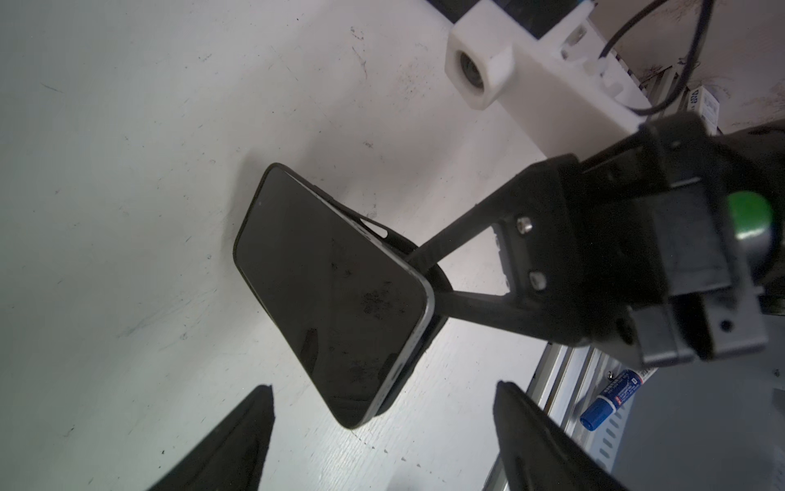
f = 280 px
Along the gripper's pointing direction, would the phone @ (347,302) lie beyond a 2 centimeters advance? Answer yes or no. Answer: yes
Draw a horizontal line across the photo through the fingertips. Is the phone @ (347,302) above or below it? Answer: above
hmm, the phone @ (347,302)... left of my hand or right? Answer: left
